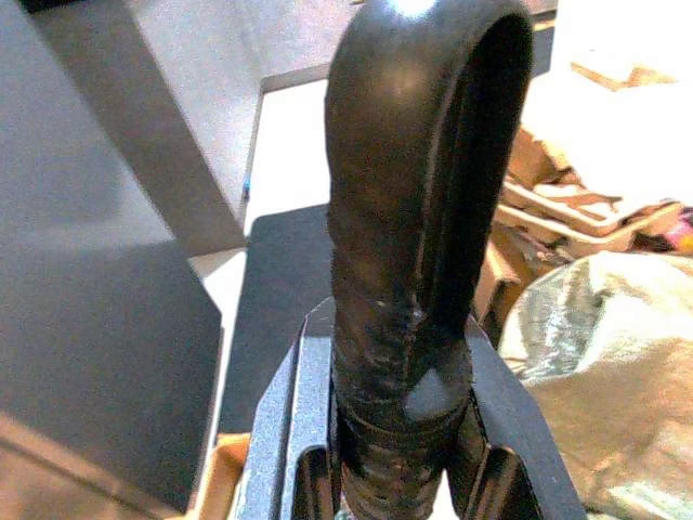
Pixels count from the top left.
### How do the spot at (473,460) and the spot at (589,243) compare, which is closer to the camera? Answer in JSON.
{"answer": "spot at (473,460)"}

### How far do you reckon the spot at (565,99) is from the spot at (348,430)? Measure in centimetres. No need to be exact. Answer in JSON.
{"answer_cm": 94}

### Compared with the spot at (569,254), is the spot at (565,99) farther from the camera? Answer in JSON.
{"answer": true}

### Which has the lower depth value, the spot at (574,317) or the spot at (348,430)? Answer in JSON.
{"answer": "spot at (348,430)"}

